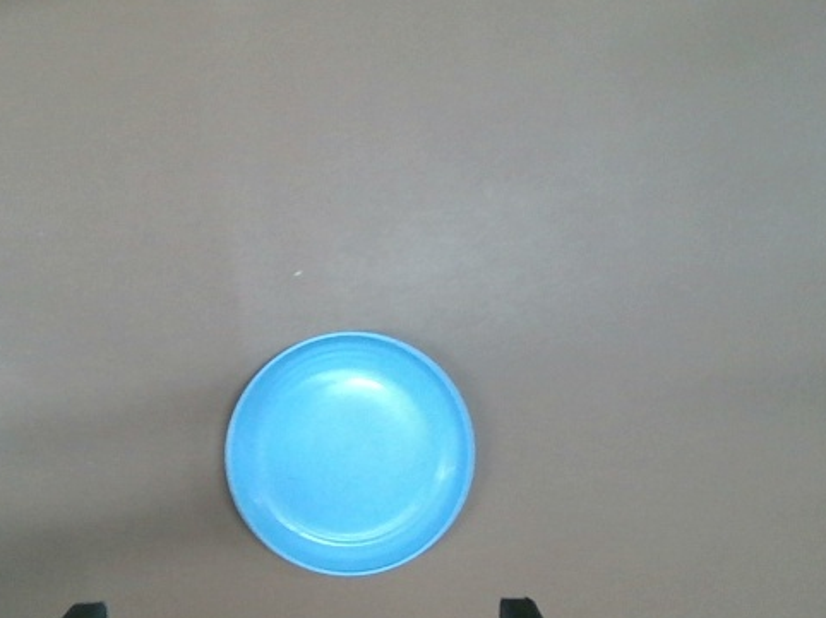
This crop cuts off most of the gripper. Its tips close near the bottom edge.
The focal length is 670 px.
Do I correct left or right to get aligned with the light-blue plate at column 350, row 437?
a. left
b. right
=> b
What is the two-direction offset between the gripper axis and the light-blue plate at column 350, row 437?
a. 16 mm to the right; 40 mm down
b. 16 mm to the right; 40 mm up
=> a
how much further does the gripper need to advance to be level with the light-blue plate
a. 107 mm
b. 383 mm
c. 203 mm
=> b
